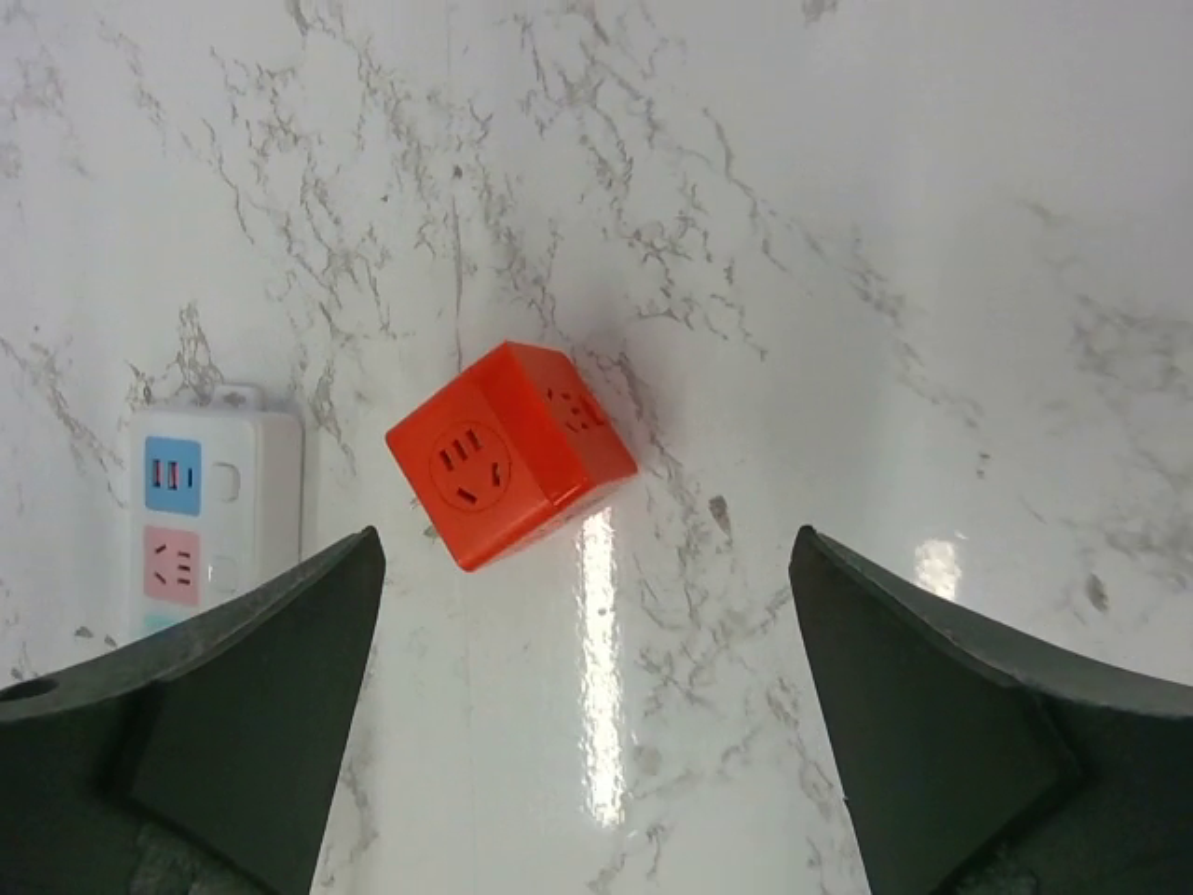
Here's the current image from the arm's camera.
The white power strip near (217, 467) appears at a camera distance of 32.1 cm.
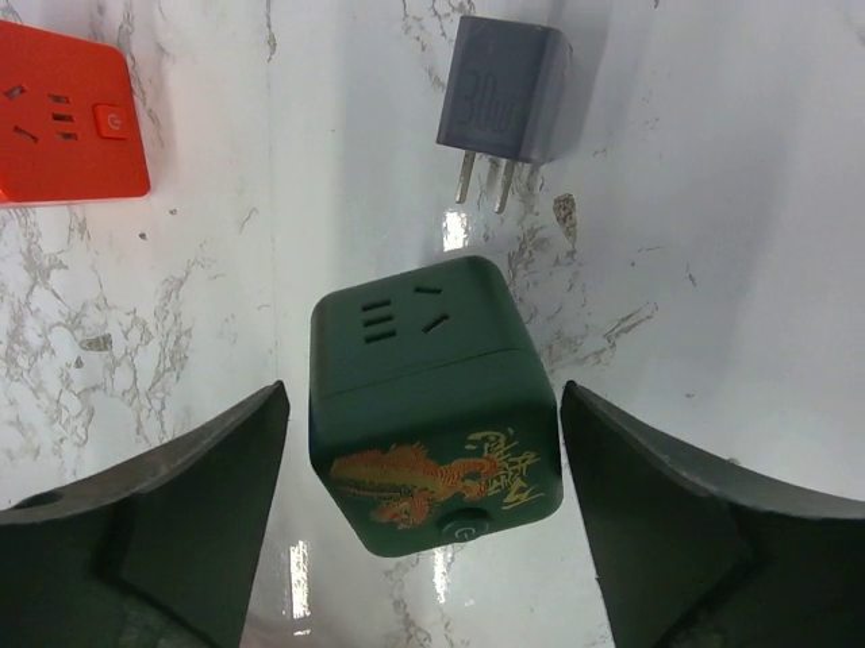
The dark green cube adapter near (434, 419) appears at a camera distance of 11.3 cm.
